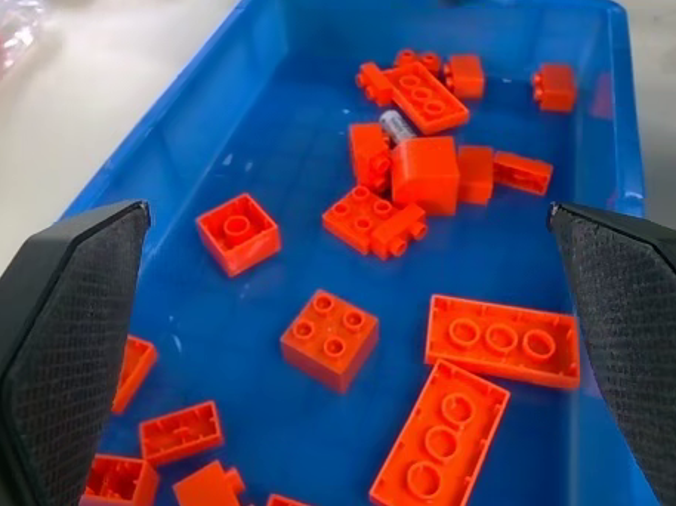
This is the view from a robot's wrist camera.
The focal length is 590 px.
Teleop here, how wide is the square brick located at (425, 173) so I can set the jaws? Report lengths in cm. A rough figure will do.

3

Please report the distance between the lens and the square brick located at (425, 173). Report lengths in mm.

280

